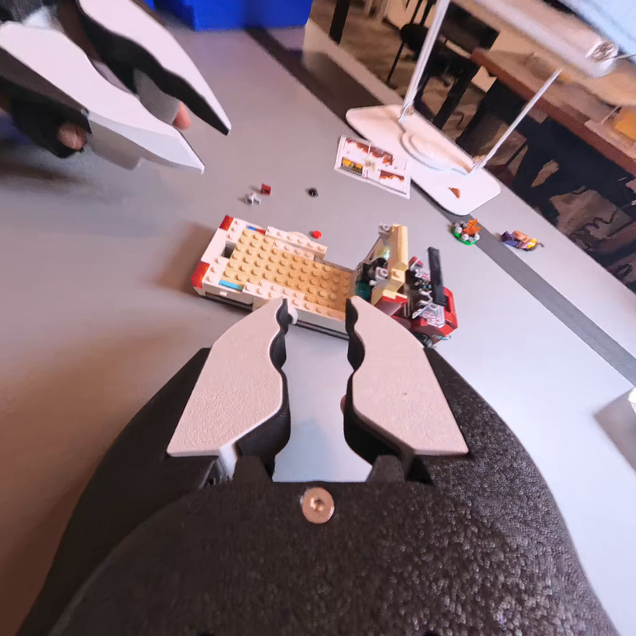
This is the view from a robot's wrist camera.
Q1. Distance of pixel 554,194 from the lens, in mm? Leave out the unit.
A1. 1624

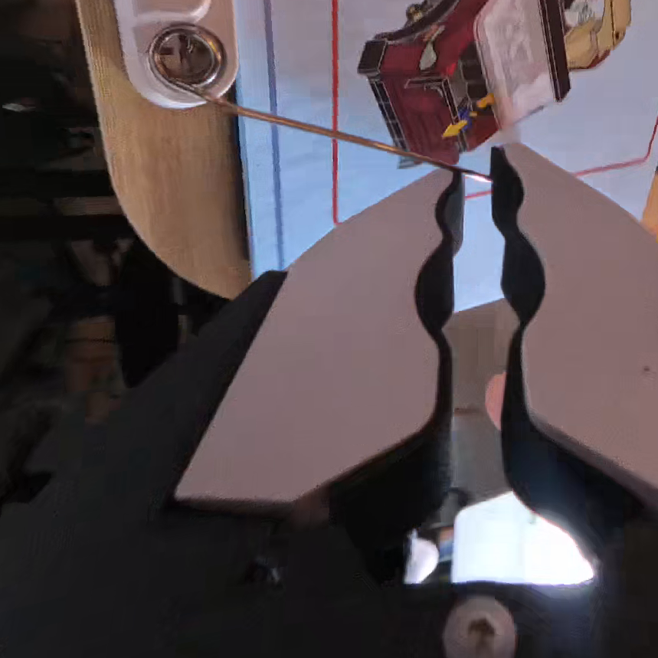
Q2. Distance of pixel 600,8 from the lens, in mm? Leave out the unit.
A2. 122

